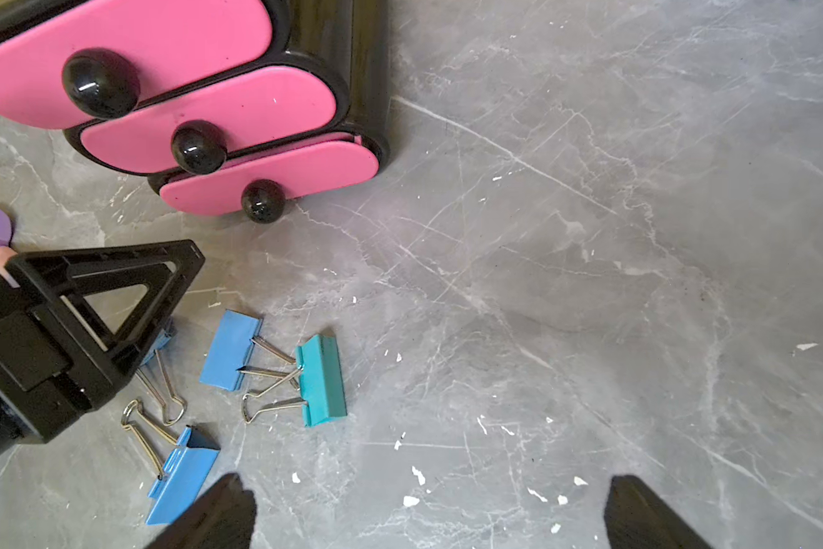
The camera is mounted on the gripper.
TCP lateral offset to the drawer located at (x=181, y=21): left: 11.7cm
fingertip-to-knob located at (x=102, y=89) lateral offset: left: 15.6cm
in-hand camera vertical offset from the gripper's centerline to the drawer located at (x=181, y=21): up: 9.2cm
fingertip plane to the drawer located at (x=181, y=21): 16.4cm
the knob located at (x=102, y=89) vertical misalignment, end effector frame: up: 6.4cm
